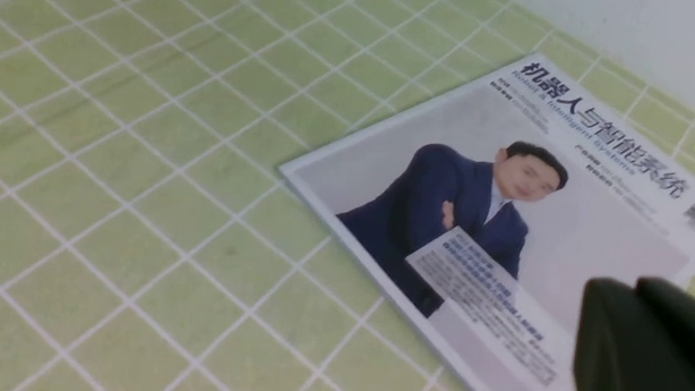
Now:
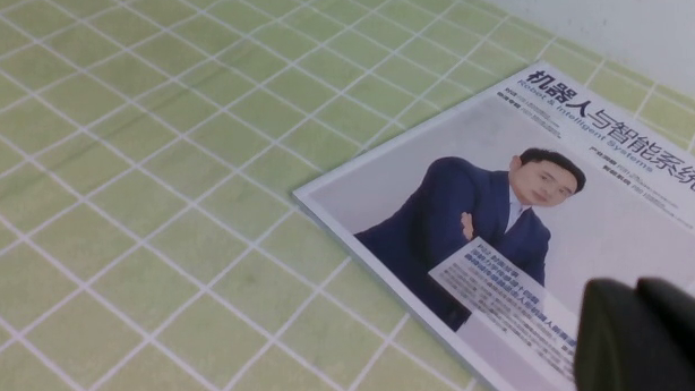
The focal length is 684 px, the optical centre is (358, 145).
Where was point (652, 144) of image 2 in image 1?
[637, 147]
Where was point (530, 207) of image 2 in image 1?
[511, 201]
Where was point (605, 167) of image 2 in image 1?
[588, 166]
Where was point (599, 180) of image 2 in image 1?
[581, 179]
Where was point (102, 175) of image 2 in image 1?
[91, 133]
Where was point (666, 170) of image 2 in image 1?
[648, 174]
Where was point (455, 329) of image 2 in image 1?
[427, 315]
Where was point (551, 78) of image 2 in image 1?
[545, 72]
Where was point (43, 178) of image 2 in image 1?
[32, 132]
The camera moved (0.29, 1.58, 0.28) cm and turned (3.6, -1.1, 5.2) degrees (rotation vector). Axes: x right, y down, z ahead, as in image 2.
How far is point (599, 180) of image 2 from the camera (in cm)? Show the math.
Same point in image 1: (581, 179)
Lens distortion: small
Corrected for the turn = (581, 179) rotated by (-3.6, 1.1, -5.2) degrees = (601, 201)
Disparity in y = 201 − 180 = 21 px
Pixels from centre = 201 − 145 = 56 px
Depth = (focal length × move down − pixels from centre × move ahead) / disparity = (684 × 1.58 − 56 × 0.28) / 21 = (1080.72 − 15.68) / 21 = 1065.04 / 21 = 50.7 cm
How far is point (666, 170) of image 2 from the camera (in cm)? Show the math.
Same point in image 1: (648, 174)
Lens distortion: small
Corrected for the turn = (648, 174) rotated by (-3.6, 1.1, -5.2) degrees = (668, 190)
Disparity in y = 190 − 170 = 20 px
Pixels from centre = 190 − 145 = 45 px
Depth = (focal length × move down − pixels from centre × move ahead) / disparity = (684 × 1.58 − 45 × 0.28) / 20 = (1080.72 − 12.6) / 20 = 1068.12 / 20 = 53.4 cm
